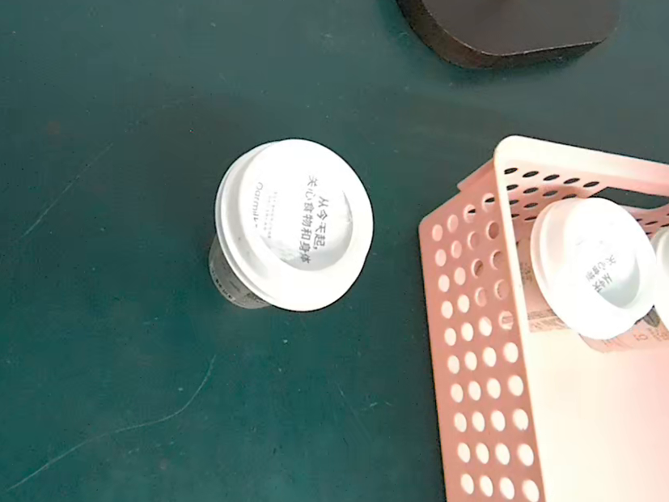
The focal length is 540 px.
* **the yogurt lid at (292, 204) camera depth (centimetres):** 24.5
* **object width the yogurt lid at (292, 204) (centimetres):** 7.1
